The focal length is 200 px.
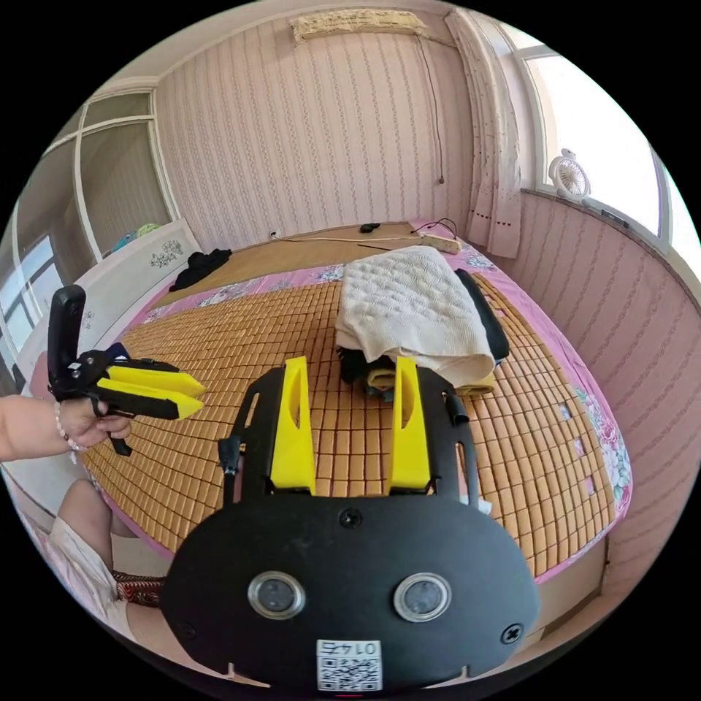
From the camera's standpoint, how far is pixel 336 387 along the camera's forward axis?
0.447 metres

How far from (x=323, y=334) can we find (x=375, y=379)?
0.915 ft

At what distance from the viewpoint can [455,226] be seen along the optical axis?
1.581 metres

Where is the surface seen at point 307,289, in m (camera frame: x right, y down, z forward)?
(-0.179, -0.285, 0.804)

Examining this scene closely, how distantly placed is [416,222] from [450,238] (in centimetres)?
56.8

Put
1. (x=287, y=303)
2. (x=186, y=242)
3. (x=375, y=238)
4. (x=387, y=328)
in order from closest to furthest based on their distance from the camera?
(x=387, y=328), (x=287, y=303), (x=375, y=238), (x=186, y=242)

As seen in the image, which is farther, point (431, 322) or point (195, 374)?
point (195, 374)

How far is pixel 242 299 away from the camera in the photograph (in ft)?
2.749

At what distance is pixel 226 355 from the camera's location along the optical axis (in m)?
0.579

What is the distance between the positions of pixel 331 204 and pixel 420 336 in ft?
6.018

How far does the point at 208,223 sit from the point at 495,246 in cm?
268.9

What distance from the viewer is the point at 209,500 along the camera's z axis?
0.920 feet

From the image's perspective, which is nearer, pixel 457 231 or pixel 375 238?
pixel 375 238

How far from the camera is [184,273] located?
131.8cm

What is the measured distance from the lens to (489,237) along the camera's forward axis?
1292 mm

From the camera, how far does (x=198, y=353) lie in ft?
1.995

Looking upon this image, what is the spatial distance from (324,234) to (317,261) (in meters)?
0.670

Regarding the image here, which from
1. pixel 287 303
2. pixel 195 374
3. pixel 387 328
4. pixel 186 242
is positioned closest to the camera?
pixel 387 328

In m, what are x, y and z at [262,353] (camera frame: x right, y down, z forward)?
(-0.255, -0.015, 0.558)

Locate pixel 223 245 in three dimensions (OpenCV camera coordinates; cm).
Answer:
(-133.8, -118.7, 172.1)

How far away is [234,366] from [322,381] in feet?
0.930

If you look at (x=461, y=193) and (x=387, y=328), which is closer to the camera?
(x=387, y=328)

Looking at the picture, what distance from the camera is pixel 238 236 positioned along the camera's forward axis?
5.504 ft
